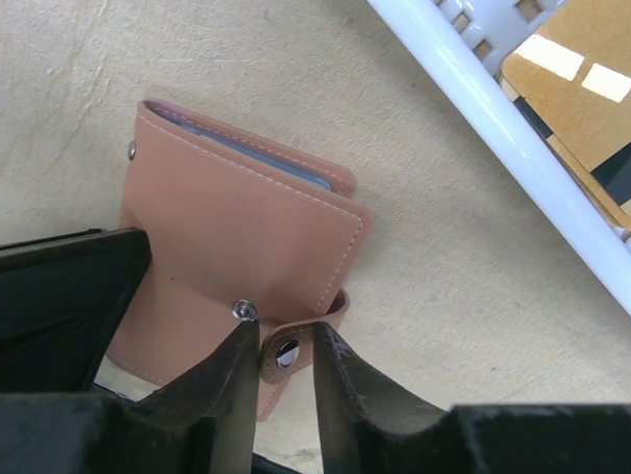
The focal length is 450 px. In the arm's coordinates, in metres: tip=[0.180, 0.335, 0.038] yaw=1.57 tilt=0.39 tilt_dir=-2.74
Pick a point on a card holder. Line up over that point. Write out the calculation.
Card holder: at (256, 236)
Going straight down, the gripper lands at: (285, 335)
Error right in the image ≈ -0.011 m
Error up in the image ≈ 0.032 m
Image right, in the arm's axes = (cos(yaw), sin(yaw)) = (cos(1.57), sin(1.57)) = (0.001, 1.000)
Image up, in the arm's axes = (-sin(yaw), cos(yaw)) = (-1.000, 0.001)
Move = error right × image right + error up × image up = -0.011 × (0.001, 1.000) + 0.032 × (-1.000, 0.001) = (-0.032, -0.011) m
New position = tip + move = (0.180, 0.335) + (-0.032, -0.011) = (0.148, 0.324) m
Length of the move = √((-0.032)² + (-0.011)²) = 0.034 m
Lined up already (within 0.02 m)? 0.034 ≥ 0.02, so no
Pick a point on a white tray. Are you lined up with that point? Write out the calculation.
White tray: at (421, 21)
Going straight down, the gripper lands at: (285, 335)
Error right in the image ≈ 0.030 m
Error up in the image ≈ 0.092 m
Image right, in the arm's axes = (cos(yaw), sin(yaw)) = (cos(1.57), sin(1.57)) = (0.001, 1.000)
Image up, in the arm's axes = (-sin(yaw), cos(yaw)) = (-1.000, 0.001)
Move = error right × image right + error up × image up = 0.030 × (0.001, 1.000) + 0.092 × (-1.000, 0.001) = (-0.092, 0.030) m
New position = tip + move = (0.180, 0.335) + (-0.092, 0.030) = (0.088, 0.365) m
Length of the move = √((-0.092)² + 0.030²) = 0.097 m
Lined up (within 0.02 m)? 0.097 ≥ 0.02, so no
